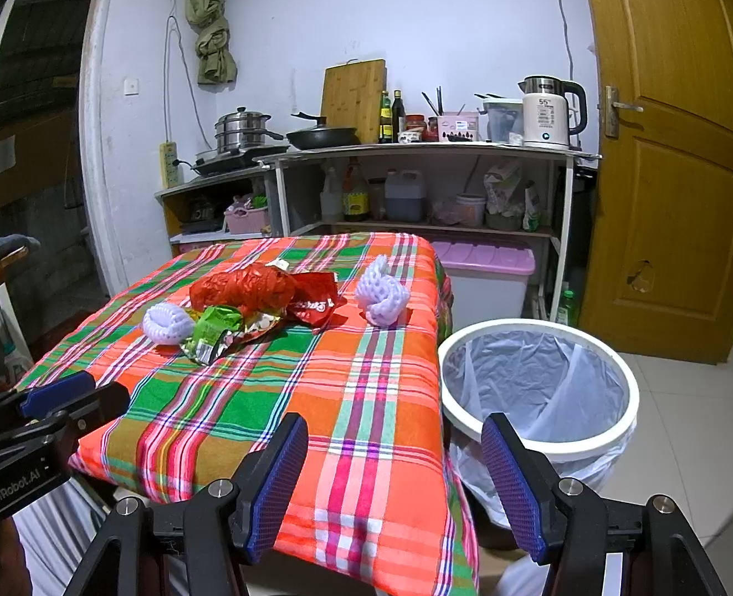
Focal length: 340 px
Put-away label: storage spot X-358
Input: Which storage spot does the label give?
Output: X-358
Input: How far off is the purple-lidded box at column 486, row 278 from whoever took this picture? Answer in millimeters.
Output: 1103
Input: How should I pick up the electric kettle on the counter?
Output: Lift it by its black handle and keep it upright, in case there is hot water inside.
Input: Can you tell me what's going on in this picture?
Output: Robot grippers face a table with a bright plaid cloth holding crumpled wrappers and two pale lavender bundles, with a lined bin beside it and a shelf of kitchen items behind.
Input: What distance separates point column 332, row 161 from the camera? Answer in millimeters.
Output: 1420
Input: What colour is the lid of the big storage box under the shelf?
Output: The lid is pinkish-purple.
